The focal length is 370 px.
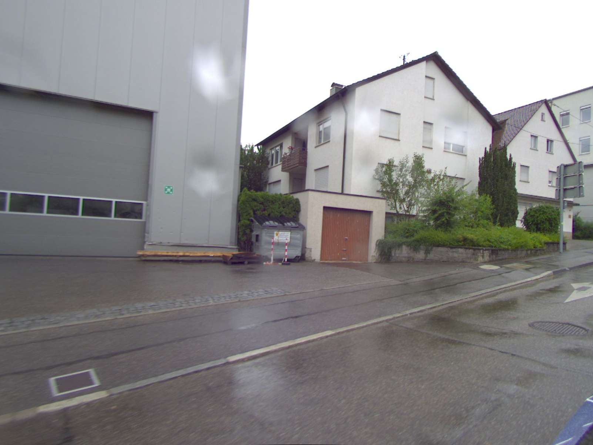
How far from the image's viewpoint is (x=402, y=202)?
16.4 metres

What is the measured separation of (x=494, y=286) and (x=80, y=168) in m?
12.9

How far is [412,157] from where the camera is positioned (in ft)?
64.6

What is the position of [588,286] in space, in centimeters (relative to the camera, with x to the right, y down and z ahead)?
(730, 153, 907)

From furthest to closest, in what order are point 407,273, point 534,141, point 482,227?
point 534,141
point 482,227
point 407,273

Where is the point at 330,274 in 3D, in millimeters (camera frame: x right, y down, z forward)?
(917, 1342, 9843)

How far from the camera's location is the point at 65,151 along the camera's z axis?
1222cm

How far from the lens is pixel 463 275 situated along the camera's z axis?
1010 cm

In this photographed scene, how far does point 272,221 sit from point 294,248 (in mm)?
1270

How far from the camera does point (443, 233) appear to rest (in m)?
13.8

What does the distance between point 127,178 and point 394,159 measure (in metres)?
12.8

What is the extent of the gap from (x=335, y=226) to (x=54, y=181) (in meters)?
10.0

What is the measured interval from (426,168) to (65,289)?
18.2 meters

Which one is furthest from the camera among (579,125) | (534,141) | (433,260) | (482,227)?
(579,125)

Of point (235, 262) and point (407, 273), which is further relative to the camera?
point (235, 262)

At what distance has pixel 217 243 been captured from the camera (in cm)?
1382

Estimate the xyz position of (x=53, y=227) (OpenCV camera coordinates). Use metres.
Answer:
(-7.88, 0.16, 12.12)

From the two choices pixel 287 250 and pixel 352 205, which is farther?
pixel 352 205

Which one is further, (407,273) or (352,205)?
(352,205)

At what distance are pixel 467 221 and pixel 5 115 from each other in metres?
17.4

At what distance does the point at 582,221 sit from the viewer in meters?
34.1

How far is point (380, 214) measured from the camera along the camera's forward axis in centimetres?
1585

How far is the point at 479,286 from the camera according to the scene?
8768mm
